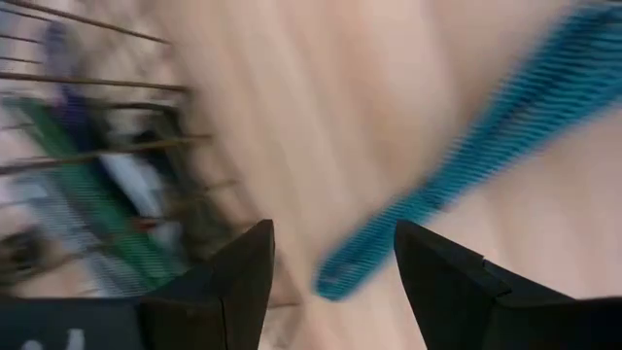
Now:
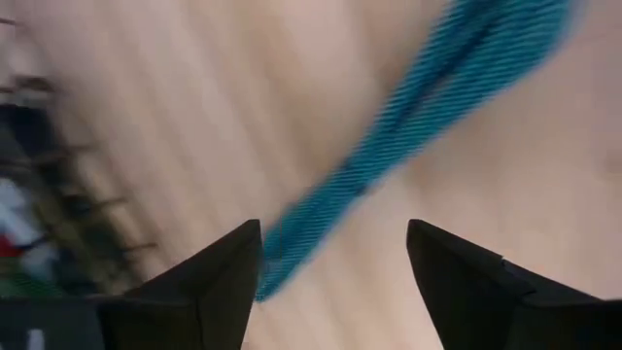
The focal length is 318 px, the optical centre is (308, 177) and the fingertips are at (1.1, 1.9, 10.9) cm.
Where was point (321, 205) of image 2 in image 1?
[398, 217]
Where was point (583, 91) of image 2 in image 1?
out of view
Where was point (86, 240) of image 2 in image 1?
[201, 216]
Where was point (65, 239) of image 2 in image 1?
[184, 214]
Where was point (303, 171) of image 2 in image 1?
[384, 185]
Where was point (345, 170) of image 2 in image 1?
[424, 187]
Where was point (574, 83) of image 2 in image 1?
out of view
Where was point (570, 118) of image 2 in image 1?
out of view
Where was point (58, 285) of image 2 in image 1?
[175, 256]
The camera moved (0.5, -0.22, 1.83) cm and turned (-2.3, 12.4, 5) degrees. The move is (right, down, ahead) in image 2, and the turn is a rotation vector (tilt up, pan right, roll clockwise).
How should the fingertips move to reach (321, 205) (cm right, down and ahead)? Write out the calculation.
In image 1: (398, 217)
Lens distortion: small
Corrected for the turn = (398, 217) rotated by (2.3, -12.4, -5) degrees = (329, 198)
Parallax in x = 329 - 321 = 8 px, too small to triangulate
Estimated depth ≈ 13.4 cm
Right of the camera = (x - centre x) · depth / focal length = (321 - 308) · 13.4 / 318 = 0.5 cm
Down from the camera = (y - centre y) · depth / focal length = (205 - 177) · 13.4 / 318 = 1.2 cm
From the fingertips = (right, down, depth) - fingertips = (0.5, 1.2, 13.4) - (1.1, 1.9, 10.9) = (-0.6, -0.7, 2.5) cm
Is that point where the fingertips would close? no
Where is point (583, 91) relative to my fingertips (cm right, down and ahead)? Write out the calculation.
In image 1: out of view, so can't triangulate
Estimated depth ≈ 10.1 cm
Right of the camera ≈ 8.9 cm
Down from the camera ≈ -2.8 cm
From the fingertips = (right, down, depth) - fingertips = (8.9, -2.8, 10.1) - (1.1, 1.9, 10.9) = (7.8, -4.7, -0.8) cm
Is that point where the fingertips would close? no
